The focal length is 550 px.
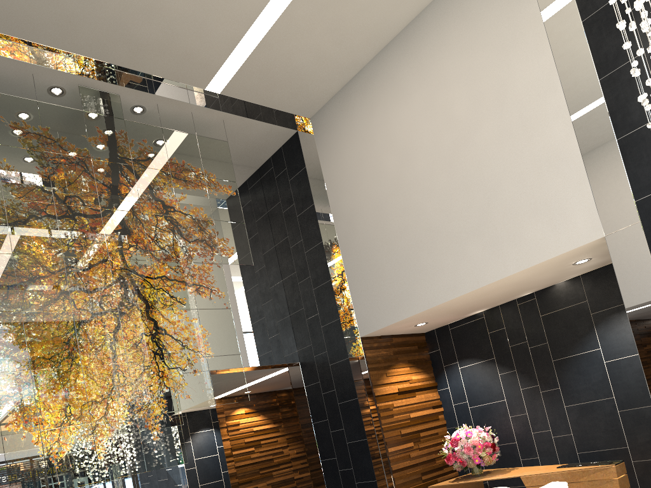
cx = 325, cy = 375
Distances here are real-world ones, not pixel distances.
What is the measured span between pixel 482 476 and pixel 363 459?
5.14 feet

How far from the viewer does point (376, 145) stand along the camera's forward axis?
6.69 metres

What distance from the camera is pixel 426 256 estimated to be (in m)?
6.27

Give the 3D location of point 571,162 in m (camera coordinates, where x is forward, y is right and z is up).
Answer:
(4.95, 2.22, 1.92)

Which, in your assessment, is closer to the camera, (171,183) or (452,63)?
(452,63)

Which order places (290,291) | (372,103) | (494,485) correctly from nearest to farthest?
(372,103) < (494,485) < (290,291)

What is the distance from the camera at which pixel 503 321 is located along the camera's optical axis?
23.1ft

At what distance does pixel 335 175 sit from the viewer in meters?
7.29

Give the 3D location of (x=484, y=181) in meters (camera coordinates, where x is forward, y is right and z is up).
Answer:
(5.63, 1.63, 2.00)

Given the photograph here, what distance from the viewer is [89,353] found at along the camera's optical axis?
542 cm

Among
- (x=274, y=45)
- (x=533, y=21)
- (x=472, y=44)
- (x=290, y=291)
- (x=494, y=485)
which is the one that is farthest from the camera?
(x=290, y=291)

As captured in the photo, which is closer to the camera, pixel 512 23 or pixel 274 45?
pixel 512 23

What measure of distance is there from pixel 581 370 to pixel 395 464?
2498 millimetres

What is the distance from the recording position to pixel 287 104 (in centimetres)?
715

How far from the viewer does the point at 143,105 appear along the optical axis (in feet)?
21.5

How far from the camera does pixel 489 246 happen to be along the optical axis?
565 centimetres

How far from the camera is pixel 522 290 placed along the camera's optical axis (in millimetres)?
6402

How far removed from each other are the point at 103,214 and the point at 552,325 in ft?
17.2

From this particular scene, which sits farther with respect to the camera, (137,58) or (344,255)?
(344,255)

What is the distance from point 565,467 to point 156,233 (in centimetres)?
519

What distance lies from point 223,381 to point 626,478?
437 centimetres

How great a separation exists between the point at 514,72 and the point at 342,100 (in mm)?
2468

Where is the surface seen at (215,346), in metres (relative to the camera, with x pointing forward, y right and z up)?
(6.33, -1.27, 0.34)
